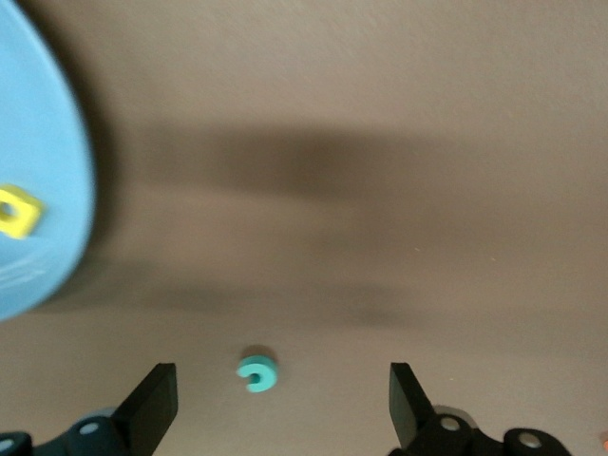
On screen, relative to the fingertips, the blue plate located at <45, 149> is higher.
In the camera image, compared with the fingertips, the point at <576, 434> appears lower.
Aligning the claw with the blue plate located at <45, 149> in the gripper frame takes 119 mm left and 101 mm up.
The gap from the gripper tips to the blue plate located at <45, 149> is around 158 mm.
